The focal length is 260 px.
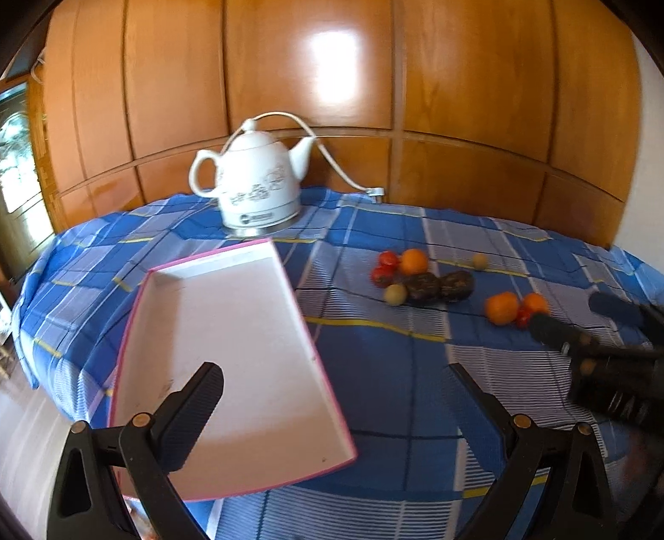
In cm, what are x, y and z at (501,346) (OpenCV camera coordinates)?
(18.3, 7.9, 22.9)

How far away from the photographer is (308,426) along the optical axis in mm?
169

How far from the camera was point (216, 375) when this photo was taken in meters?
0.092

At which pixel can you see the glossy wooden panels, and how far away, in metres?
(333, 64), 0.417 metres

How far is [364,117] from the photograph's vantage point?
48.0cm

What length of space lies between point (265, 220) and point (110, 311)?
29.3 centimetres

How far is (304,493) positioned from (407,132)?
600mm

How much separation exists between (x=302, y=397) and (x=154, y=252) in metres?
0.375

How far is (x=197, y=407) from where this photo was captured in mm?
75

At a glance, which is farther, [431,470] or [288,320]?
[288,320]

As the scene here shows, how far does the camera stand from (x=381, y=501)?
122 mm

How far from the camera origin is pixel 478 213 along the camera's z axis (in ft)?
1.782

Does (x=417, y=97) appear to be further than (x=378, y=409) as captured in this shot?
Yes

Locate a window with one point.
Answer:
(13, 162)

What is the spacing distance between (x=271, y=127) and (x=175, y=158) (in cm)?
31.1

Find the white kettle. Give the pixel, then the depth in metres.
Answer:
[253, 183], 0.385 metres

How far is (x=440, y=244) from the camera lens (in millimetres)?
407

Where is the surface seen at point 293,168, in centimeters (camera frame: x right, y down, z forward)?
(-6.6, -17.5, 42.2)

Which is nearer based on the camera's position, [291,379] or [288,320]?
[291,379]

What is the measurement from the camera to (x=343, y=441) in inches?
5.68
